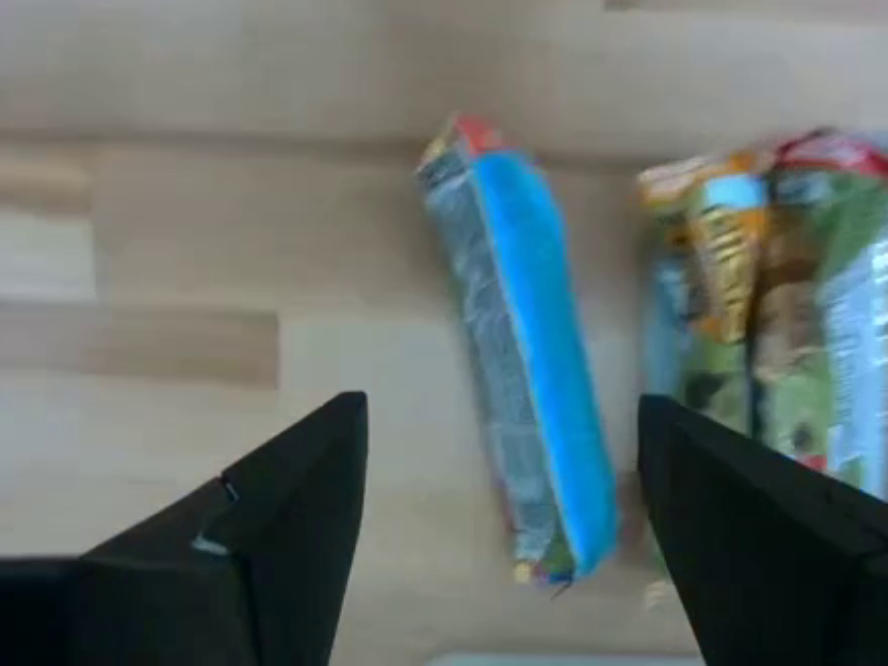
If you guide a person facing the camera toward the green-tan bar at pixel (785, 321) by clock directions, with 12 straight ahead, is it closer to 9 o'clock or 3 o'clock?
9 o'clock
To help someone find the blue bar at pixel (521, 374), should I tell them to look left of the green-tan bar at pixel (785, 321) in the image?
Yes
